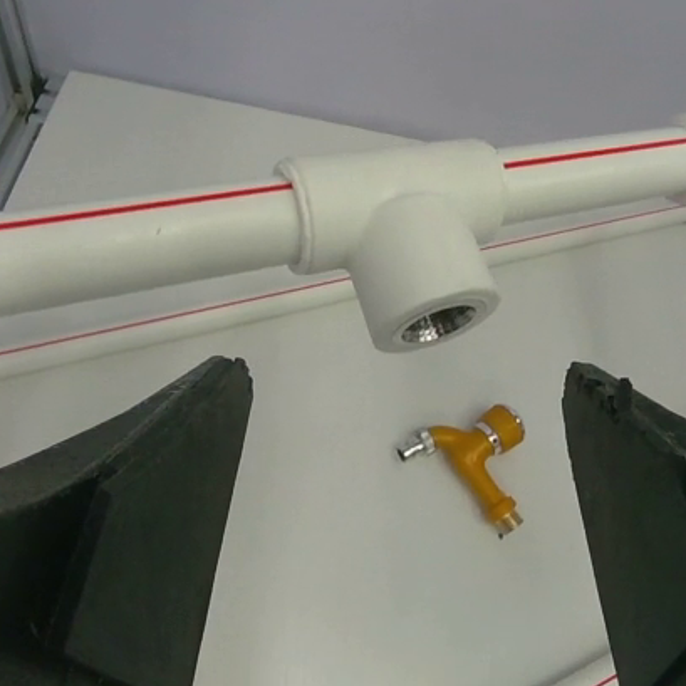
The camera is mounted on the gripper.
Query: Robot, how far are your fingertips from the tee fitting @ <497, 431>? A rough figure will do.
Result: Approx. 424 millimeters
